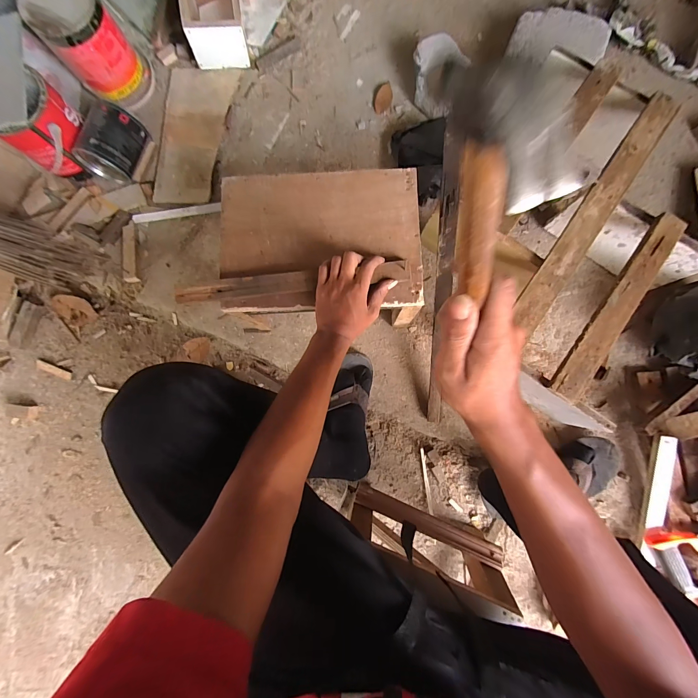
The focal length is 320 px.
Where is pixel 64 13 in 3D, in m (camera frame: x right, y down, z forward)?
(-0.572, -0.672, 0.641)

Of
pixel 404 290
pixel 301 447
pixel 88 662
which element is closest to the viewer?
pixel 88 662

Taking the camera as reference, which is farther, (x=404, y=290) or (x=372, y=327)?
(x=372, y=327)

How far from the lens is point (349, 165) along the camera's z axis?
754 millimetres

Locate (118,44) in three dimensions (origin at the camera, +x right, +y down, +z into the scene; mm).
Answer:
(-513, -680, 712)

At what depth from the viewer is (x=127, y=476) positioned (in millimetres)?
296

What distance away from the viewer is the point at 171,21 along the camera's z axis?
2.475 feet

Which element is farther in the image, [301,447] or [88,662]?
[301,447]

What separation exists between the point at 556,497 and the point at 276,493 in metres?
0.230

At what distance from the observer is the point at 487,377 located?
240 mm

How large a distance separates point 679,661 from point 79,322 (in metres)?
1.075

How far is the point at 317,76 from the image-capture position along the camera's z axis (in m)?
0.776

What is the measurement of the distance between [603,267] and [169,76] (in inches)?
43.62

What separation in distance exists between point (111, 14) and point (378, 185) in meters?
0.812

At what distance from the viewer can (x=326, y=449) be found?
1.792 feet

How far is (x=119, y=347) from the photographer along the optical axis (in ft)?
2.504

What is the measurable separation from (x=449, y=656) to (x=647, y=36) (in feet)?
4.039

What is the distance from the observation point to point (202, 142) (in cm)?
75.6

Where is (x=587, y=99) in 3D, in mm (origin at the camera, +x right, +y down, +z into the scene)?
(429, -448, 573)

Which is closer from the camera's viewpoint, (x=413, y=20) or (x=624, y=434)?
(x=624, y=434)

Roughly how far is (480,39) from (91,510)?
1434 mm

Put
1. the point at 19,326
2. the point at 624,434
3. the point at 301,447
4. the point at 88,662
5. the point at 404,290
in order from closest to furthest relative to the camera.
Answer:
the point at 88,662 < the point at 301,447 < the point at 404,290 < the point at 624,434 < the point at 19,326

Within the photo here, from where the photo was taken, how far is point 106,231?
2.395 feet
